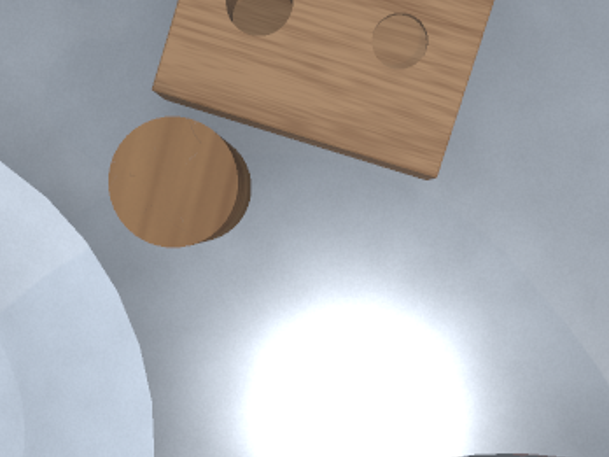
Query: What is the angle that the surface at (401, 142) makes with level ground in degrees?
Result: 0
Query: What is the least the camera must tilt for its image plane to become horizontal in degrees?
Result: 1
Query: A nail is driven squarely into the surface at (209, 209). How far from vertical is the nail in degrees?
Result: 0
